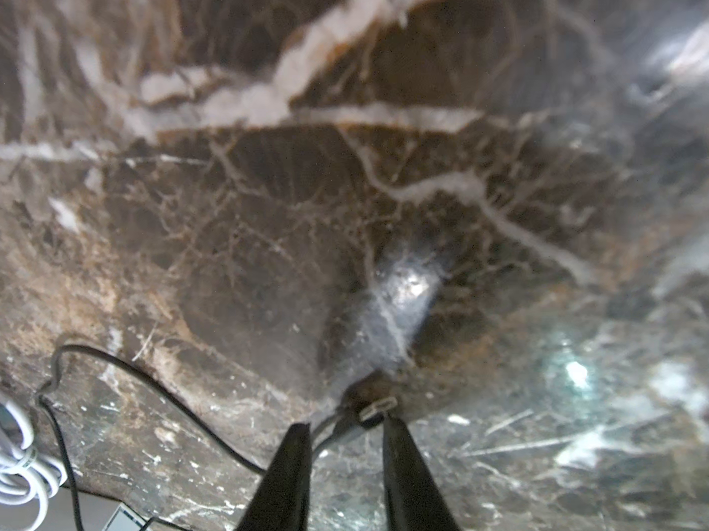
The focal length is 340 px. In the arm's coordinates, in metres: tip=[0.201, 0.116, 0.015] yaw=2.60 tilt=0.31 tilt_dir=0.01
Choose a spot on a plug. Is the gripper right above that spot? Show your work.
Plug: pixel (378, 406)
Spot straight below the gripper: (353, 419)
Offset right in the picture ~ 0.007 m
Offset up in the picture ~ 0.006 m
Picture right, in the arm's axes = (cos(yaw), sin(yaw)) = (cos(2.60), sin(2.60)) = (-0.857, 0.516)
Picture up, in the arm's axes = (-sin(yaw), cos(yaw)) = (-0.516, -0.857)
Move = offset right * picture right + offset up * picture up = 0.007 * (-0.857, 0.516) + 0.006 * (-0.516, -0.857) = (-0.009, -0.002) m
New position = tip + move = (0.201, 0.116) + (-0.009, -0.002) = (0.192, 0.114) m
Distance to move = sqrt((-0.009)**2 + (-0.002)**2) = 0.009 m
Lined up (within 0.02 m)? 0.009 < 0.02, so yes
